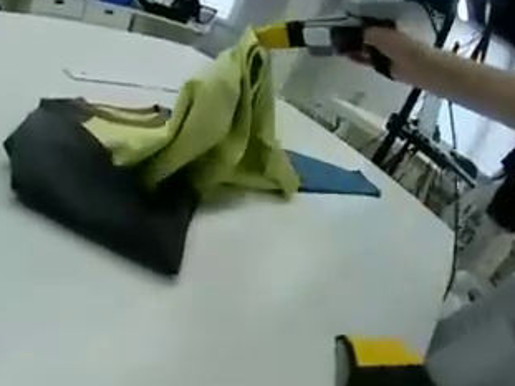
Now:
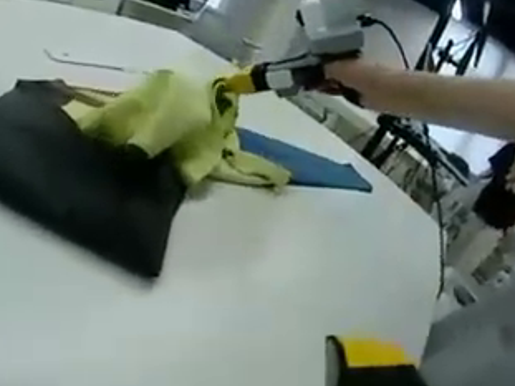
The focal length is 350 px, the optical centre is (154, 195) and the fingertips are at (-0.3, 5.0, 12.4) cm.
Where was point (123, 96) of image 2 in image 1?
[142, 112]
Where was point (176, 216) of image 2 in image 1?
[191, 222]
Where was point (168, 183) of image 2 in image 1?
[184, 191]
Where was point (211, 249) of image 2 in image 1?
[225, 254]
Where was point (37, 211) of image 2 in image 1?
[70, 219]
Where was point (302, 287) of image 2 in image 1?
[310, 289]
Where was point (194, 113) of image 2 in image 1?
[214, 122]
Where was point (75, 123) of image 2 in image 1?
[96, 138]
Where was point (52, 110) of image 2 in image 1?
[74, 127]
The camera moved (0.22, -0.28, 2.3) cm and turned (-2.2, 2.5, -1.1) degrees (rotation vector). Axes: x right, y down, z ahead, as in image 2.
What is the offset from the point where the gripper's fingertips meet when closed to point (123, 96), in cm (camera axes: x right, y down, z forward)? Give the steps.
Same point in image 1: (142, 112)
Lens distortion: small
Without the rotation = (142, 112) rotated by (2.2, -2.5, 1.1) degrees = (128, 97)
Disparity in x = 128 - 123 = 5 px, too small to triangulate
Estimated depth: about 27.4 cm
Right of the camera: about -2.5 cm
Down from the camera: about -7.9 cm
From the fingertips = (right, down, depth) - fingertips = (-2.5, -7.9, 27.4) - (-0.3, 5.0, 12.4) = (-2.2, -12.9, 15.0) cm
Would closing now pinch that exact spot? no
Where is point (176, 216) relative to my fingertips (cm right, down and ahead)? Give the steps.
Same point in image 1: (191, 222)
Lens distortion: small
Without the rotation = (191, 222) rotated by (2.2, -2.5, 1.1) degrees = (175, 209)
Disparity in y = 209 - 216 = -7 px, too small to triangulate
Estimated depth: about 27.9 cm
Right of the camera = (x - centre x) * depth / focal length = (176 - 154) * 27.9 / 350 = 1.8 cm
Down from the camera = (y - centre y) * depth / focal length = (216 - 195) * 27.9 / 350 = 1.7 cm
From the fingertips = (right, down, depth) - fingertips = (1.8, 1.7, 27.9) - (-0.3, 5.0, 12.4) = (2.1, -3.3, 15.5) cm
Would closing now pinch that exact spot? no
